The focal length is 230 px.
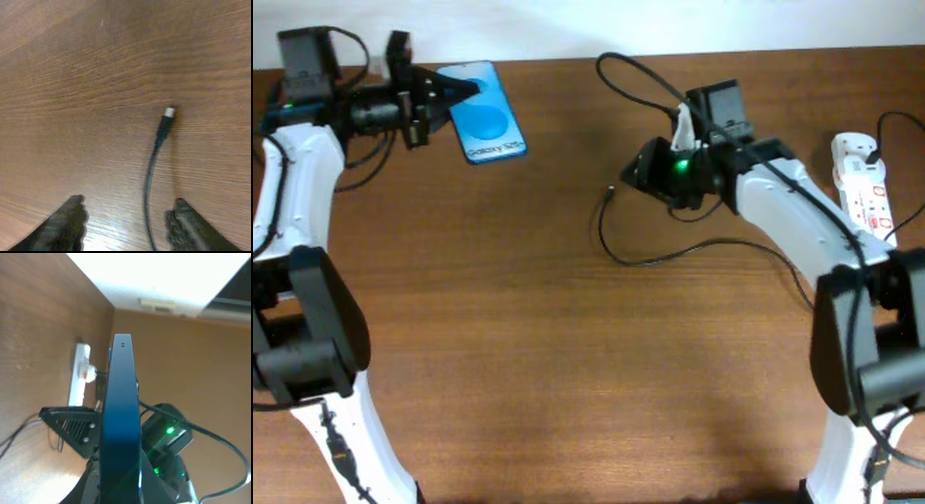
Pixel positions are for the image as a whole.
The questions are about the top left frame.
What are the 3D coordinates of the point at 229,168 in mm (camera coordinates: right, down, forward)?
(75, 31, 161)

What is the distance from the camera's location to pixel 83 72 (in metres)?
0.249

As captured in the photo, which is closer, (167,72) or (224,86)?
(224,86)

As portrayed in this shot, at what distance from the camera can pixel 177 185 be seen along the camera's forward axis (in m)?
0.190

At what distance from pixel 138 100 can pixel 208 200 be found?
102 millimetres

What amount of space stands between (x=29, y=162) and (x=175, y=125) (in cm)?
25.8

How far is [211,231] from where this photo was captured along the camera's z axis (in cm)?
6.3

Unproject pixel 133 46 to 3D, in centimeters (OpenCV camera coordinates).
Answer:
(0.7, -7.1, 20.4)

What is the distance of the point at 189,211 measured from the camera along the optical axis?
0.077 m

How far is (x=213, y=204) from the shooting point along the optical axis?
0.172 meters

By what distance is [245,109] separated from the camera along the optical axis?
151mm

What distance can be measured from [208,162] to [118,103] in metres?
0.100

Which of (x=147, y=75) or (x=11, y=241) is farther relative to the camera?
(x=11, y=241)

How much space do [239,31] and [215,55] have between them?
0.021 meters

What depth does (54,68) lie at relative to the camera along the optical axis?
283 mm

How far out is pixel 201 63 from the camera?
16.6 centimetres

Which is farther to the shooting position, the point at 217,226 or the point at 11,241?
the point at 11,241
